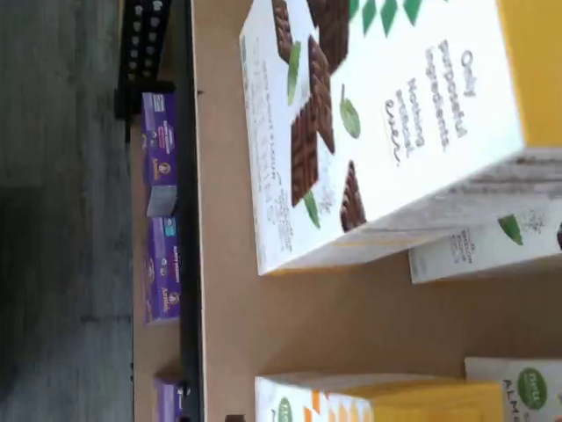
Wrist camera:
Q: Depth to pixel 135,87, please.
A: 87.2 centimetres
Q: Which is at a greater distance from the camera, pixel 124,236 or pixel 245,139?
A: Pixel 124,236
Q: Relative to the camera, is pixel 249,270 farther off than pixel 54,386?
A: No
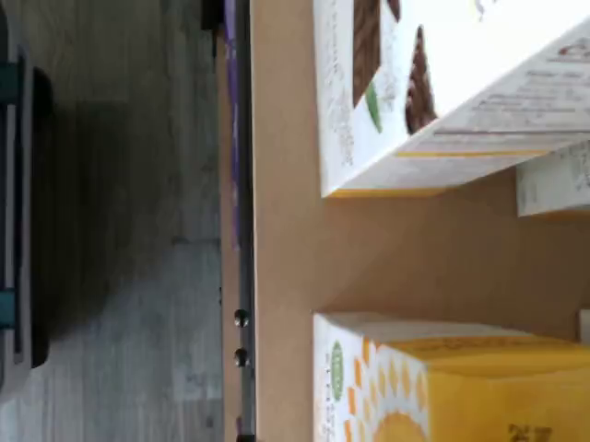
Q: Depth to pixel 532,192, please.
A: 25.1 centimetres
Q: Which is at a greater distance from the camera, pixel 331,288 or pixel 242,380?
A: Pixel 242,380
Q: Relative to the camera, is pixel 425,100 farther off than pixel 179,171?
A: No
